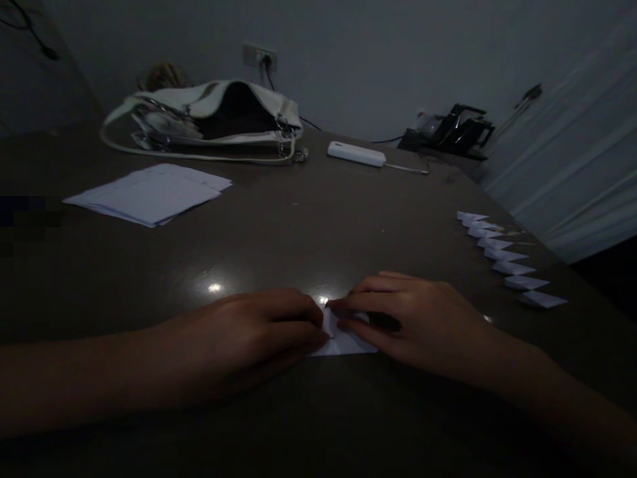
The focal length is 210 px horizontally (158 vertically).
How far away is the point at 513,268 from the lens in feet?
0.94

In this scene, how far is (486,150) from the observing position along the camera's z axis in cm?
117.8

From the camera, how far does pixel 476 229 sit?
1.173 ft

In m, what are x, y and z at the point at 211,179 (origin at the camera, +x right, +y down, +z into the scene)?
(-0.160, -0.119, 0.330)

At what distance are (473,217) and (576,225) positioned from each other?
805 millimetres

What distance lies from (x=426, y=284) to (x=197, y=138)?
0.46 metres

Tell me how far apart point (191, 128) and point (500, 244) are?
57.1 cm

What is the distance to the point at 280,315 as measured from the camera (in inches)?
5.29

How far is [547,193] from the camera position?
900 millimetres

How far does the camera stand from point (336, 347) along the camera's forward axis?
17.1 centimetres

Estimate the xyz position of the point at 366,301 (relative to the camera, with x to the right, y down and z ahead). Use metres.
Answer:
(0.036, 0.063, 0.157)

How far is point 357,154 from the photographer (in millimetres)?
524

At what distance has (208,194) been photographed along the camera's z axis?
297 mm

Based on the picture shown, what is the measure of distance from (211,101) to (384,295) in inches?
20.85

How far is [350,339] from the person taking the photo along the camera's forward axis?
0.584 ft

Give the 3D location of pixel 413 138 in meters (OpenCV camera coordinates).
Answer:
(0.533, -0.747, 1.170)
